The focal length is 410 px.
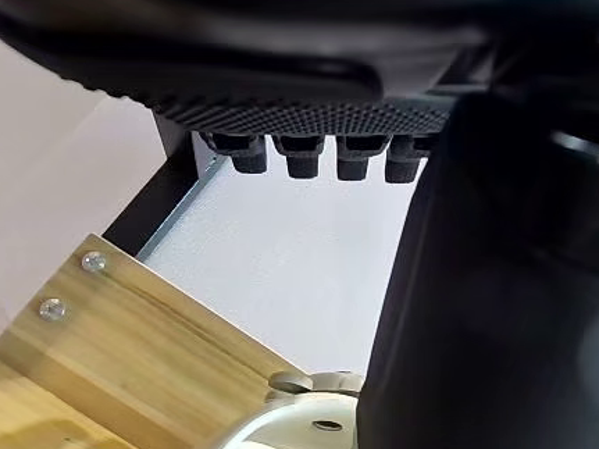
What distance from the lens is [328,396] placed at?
11.8 cm

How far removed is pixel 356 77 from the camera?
0.190 ft

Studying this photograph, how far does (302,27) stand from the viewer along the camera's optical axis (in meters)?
0.052

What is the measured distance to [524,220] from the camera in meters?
0.045

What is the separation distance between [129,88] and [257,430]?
10.4 cm

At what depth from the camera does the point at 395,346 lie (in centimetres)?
5.9

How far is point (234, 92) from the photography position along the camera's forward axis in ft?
0.214

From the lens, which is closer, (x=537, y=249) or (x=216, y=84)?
(x=537, y=249)

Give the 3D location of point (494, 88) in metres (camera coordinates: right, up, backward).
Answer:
(0.025, 0.018, -0.052)

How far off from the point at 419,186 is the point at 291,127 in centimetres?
2.8

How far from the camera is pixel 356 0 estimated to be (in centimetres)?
4.8

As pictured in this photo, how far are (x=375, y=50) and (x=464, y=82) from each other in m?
0.013

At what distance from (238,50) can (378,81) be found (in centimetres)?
2.0

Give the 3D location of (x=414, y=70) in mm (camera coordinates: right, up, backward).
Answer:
(16, 21, -55)

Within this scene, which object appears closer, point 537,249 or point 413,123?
point 537,249

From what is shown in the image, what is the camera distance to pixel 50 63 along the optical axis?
0.202 feet

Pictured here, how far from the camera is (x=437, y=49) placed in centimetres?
5.2

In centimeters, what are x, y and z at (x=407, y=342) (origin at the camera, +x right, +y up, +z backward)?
(1.5, -1.7, -5.7)

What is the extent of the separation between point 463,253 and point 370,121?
0.032 m
